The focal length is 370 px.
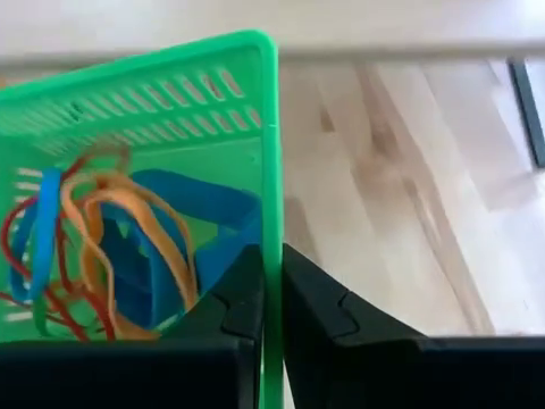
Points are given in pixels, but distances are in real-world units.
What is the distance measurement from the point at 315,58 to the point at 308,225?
0.480 feet

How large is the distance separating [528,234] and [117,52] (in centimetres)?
30.3

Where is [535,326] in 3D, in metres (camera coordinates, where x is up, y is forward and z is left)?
(-0.085, 0.274, -0.182)

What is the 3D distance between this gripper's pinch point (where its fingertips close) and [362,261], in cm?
18.3

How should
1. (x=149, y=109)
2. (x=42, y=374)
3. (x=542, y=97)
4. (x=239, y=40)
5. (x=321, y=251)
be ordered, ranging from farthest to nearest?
(x=542, y=97)
(x=321, y=251)
(x=149, y=109)
(x=239, y=40)
(x=42, y=374)

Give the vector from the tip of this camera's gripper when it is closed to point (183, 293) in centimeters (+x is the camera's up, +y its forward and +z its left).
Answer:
(-1.5, 2.4, 3.3)

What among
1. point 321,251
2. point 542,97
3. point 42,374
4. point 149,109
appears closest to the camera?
point 42,374

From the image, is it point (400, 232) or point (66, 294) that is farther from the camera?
point (400, 232)

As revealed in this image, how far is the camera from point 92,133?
15.9 centimetres

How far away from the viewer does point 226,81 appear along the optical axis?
12.7 centimetres

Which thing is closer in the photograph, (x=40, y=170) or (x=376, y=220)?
(x=40, y=170)

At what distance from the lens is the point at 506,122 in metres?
0.316

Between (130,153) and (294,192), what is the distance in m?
0.147

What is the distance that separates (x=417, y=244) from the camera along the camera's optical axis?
0.935 ft

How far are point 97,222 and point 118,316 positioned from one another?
0.039m

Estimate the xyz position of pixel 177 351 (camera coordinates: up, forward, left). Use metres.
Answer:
(-0.013, 0.033, 0.009)

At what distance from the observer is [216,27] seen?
0.519ft

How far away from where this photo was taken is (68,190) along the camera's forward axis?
0.500 feet

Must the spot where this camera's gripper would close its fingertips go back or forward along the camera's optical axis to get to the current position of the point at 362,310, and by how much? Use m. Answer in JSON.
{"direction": "back", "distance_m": 0.040}

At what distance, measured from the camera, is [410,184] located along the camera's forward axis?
29.9cm

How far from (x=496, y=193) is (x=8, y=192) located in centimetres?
32.6

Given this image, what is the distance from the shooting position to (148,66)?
0.119 m

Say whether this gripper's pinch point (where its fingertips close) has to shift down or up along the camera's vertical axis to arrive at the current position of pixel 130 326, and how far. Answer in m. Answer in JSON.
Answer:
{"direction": "down", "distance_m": 0.028}

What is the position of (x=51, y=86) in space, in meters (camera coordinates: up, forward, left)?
(0.043, 0.128, 0.081)

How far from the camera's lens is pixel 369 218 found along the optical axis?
0.288m

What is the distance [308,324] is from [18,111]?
5.70 inches

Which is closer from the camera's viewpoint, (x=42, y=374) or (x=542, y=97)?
(x=42, y=374)
